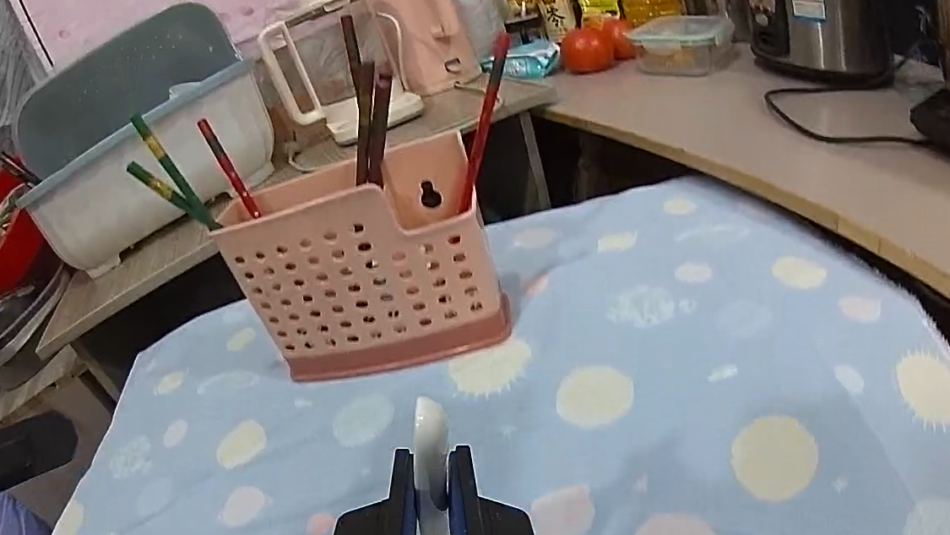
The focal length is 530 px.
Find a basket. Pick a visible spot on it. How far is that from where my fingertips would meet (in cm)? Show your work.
Where the fingertips would meet: pixel (438, 483), depth: about 12.9 cm
Basket: pixel (366, 278), depth: about 35.4 cm
Forward = object depth - fingertip depth = 35.4 - 12.9 = 22.5 cm
Right of the fingertips: about -4.7 cm
Down from the fingertips: about -7.7 cm
Total distance = sqrt(forward^2 + right^2 + down^2) = sqrt(22.5^2 + (-4.7)^2 + (-7.7)^2) = 24.2 cm
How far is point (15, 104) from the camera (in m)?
0.67
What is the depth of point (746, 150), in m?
0.43
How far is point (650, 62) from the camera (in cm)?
66.9
